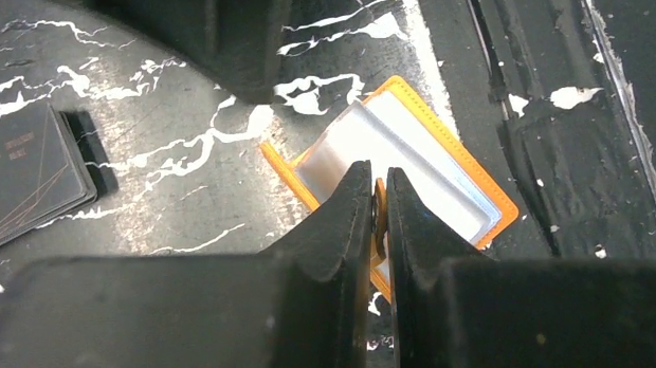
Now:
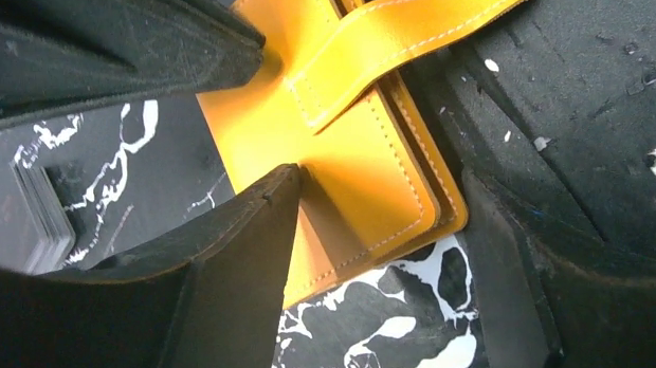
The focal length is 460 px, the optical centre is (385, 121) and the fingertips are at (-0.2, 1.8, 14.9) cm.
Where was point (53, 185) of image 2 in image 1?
[75, 135]
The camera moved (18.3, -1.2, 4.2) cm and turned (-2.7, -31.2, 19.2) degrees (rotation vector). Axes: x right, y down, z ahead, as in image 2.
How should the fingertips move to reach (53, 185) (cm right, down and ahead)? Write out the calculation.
Match in image 1: (75, 135)
Lens distortion: small
With the camera's turn undone = (75, 135) rotated by (2.7, 31.2, -19.2) degrees = (373, 159)
Parallax in x = 373 − 53 = 320 px
Pixels from centre = 373 − 385 = -12 px
Depth = (focal length × move right − pixels from centre × move ahead) / parallax = (460 × 18.3 − (-12) × 4.2) / 320 = (8418 − (-50.4)) / 320 = 8468.4 / 320 = 26.5 cm
Right of the camera ≈ -19.4 cm
Down from the camera ≈ 3.7 cm
From the fingertips = (right, down, depth) − fingertips = (-19.4, 3.7, 26.5) − (-0.2, 1.8, 14.9) = (-19.2, 1.9, 11.6) cm
If I closed now, would that point be between the fingertips? no
